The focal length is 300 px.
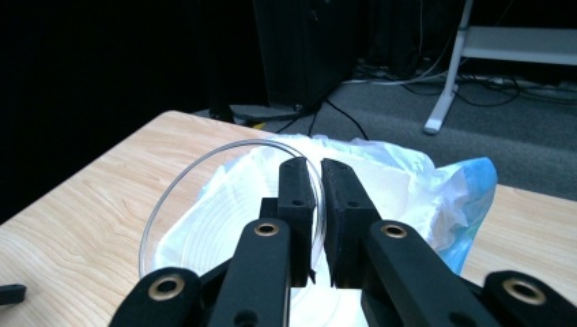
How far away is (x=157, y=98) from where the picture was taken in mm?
1223

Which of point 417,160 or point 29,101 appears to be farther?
point 29,101

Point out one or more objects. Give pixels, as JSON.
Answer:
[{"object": "clear lid", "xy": [232, 211]}]

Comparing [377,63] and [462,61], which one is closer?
[462,61]

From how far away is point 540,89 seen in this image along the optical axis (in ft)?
5.345

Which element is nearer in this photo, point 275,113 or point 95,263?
point 95,263

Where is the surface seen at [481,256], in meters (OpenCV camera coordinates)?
(0.205, 0.099, 0.311)

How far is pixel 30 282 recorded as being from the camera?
1.236ft

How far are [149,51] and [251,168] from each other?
1.112m

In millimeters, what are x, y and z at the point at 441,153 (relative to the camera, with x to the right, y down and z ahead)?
(717, -46, 1376)

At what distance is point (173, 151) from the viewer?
546 mm

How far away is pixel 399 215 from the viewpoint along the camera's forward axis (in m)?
0.222

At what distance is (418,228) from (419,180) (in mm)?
36

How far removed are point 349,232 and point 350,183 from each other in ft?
0.060

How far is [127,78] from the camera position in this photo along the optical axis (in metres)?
1.090

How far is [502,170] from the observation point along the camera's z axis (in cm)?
124.0

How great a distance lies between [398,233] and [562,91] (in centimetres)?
214.4

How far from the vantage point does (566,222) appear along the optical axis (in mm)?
326
